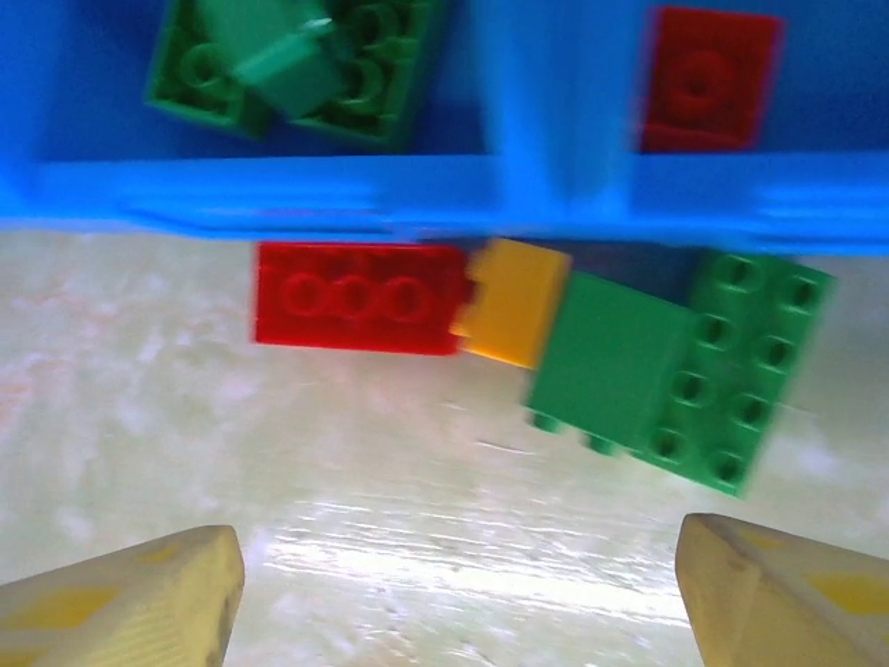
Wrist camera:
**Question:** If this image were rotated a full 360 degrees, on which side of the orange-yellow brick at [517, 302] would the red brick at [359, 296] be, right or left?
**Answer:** left

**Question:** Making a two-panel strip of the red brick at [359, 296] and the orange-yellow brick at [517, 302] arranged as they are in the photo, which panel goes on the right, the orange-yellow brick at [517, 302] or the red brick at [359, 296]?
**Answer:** the orange-yellow brick

